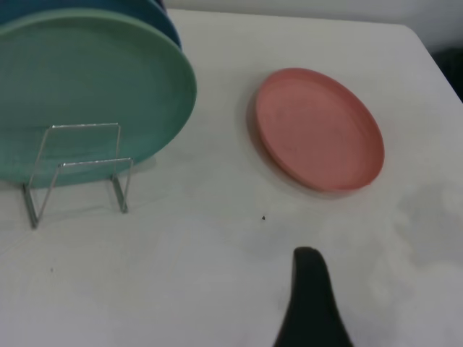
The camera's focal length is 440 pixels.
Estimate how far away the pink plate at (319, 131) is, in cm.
58.8
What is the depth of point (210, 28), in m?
0.635
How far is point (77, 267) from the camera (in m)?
0.404
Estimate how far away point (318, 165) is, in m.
0.583
